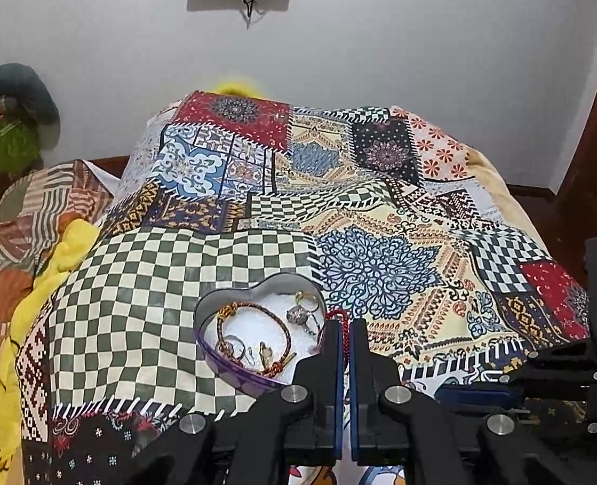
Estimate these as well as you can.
[request] The point at (275, 21) — depth? In centimeters, please.
[reply] 111.6 cm.
[request] Need the farther of the point at (528, 205) and the point at (414, 56) from the camera.
[reply] The point at (528, 205).
[request] What depth would a depth sensor at the camera report for the point at (588, 151)? In centimeters, please.
[reply] 135.7 cm.
[request] So how far is the point at (275, 21) from the point at (588, 151)? In centimeters, please.
[reply] 190.5 cm.
[request] the point at (457, 303) or the point at (570, 418) nearer to camera
[reply] The point at (570, 418).
[request] distance camera the point at (103, 440)
In centimeters, please.
[reply] 16.0 cm.
